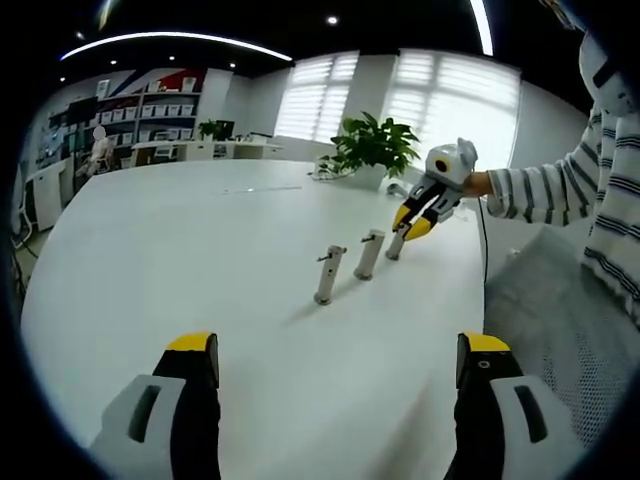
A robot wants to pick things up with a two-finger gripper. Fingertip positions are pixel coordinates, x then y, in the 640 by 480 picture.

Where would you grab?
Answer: [[296, 267], [355, 286]]

